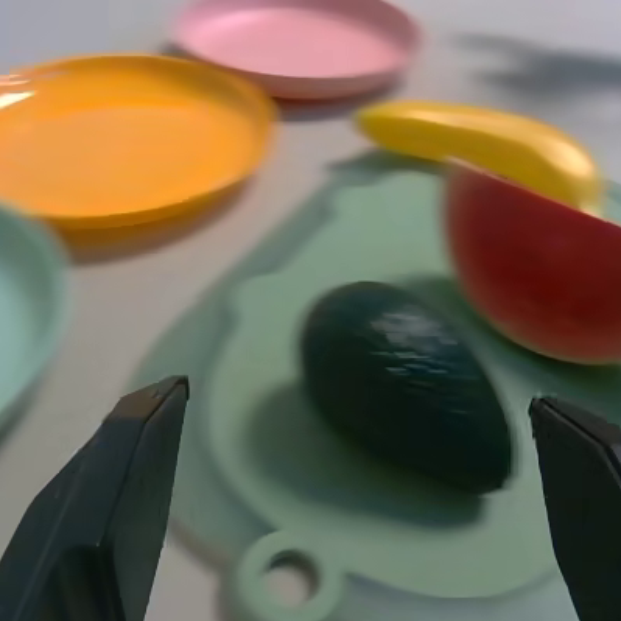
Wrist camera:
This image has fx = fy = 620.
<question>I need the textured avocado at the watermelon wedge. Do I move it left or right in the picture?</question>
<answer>right</answer>
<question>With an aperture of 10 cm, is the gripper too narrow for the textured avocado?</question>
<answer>no</answer>
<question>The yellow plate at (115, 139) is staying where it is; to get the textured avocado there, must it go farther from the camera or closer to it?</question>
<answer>farther</answer>
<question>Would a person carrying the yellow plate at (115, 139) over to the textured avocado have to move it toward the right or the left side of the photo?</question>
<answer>right</answer>
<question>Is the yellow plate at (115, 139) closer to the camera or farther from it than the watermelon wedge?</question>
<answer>farther</answer>
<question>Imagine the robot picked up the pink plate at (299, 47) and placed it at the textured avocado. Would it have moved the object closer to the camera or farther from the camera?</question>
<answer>closer</answer>
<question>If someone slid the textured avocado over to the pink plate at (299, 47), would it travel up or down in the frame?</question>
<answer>up</answer>
